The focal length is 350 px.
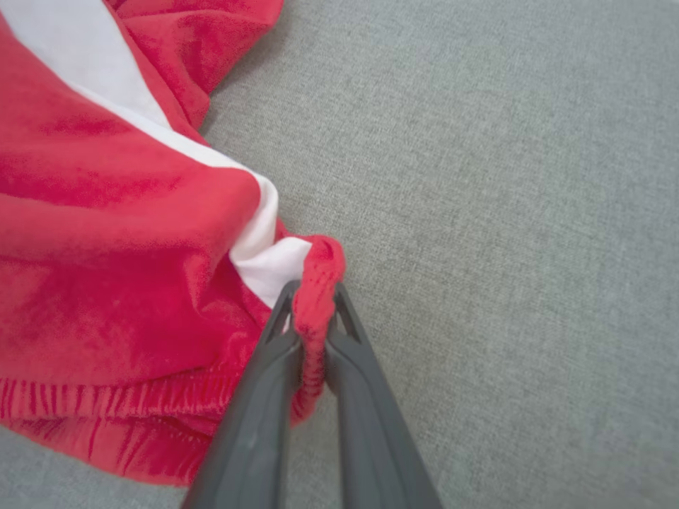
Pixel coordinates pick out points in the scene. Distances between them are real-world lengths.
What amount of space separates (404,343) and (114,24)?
0.148 meters

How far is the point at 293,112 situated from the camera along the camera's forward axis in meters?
0.145

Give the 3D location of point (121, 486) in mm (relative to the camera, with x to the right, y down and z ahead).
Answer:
(-66, 70, 99)

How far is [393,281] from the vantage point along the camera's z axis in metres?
0.118

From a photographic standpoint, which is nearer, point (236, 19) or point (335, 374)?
point (335, 374)

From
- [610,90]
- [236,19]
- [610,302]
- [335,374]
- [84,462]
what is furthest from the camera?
[610,90]

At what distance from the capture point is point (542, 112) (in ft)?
0.490

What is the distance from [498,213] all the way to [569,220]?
1.03 inches

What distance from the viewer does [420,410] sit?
0.106 metres

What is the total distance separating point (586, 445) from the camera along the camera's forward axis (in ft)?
0.335

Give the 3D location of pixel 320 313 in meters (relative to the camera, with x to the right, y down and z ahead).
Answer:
(-0.004, 0.014, 0.081)

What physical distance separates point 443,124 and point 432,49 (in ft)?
0.159

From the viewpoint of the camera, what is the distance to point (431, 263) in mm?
120

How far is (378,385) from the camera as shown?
6.5 centimetres

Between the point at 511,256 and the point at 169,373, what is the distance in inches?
4.56

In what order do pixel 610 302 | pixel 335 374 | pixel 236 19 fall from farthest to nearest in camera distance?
1. pixel 236 19
2. pixel 610 302
3. pixel 335 374

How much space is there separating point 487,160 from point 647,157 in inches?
2.68

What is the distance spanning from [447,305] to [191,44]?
137 mm

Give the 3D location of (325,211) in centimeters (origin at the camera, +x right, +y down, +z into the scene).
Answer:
(-0.5, -1.6, 12.7)

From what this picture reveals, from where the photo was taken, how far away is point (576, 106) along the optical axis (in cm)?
15.3

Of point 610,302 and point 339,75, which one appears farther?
point 339,75

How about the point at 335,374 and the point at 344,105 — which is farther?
the point at 344,105

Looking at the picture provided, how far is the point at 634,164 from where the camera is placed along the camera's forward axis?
0.460 ft
